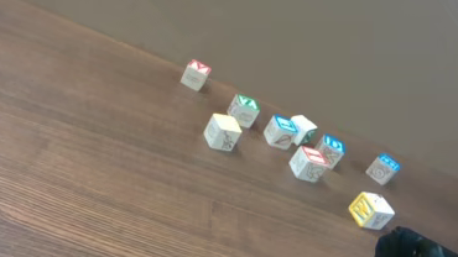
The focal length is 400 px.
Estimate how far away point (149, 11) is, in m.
0.600
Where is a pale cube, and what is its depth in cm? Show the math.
Pixel: (223, 130)
Endpoints: (214, 148), (230, 116)
Size in pixels = √((230 - 214)² + (148 - 116)²) = 36 px
Real size ≈ 4.2 cm
Distance = focal length × real size / size in pixels = 400 × 4.2 / 36 = 46.7 cm
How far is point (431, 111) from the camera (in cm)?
64.8
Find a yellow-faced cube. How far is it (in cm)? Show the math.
Pixel: (371, 211)
Endpoints: (357, 198), (384, 225)
Size in pixels = √((384 - 357)² + (225 - 198)²) = 38 px
Real size ≈ 4.2 cm
Distance = focal length × real size / size in pixels = 400 × 4.2 / 38 = 44.2 cm
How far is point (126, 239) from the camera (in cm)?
31.1
